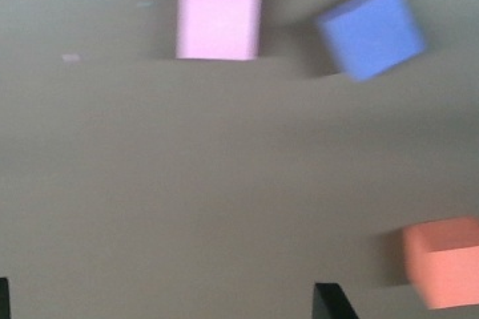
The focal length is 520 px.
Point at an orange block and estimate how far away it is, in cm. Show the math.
Location: (454, 254)
Edge pixels: (451, 218), (461, 305)
Size in the image = √((461 - 451)² + (305 - 218)²) = 88 px
True size ≈ 8.3 cm
Distance from the camera = focal length × true size / size in the image = 520 × 8.3 / 88 = 49.0 cm
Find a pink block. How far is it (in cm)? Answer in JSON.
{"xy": [218, 13], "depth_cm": 42.8}
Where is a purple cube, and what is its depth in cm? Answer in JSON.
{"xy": [371, 33], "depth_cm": 42.4}
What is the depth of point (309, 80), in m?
0.497
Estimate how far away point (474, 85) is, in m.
0.489
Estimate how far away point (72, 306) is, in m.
0.569
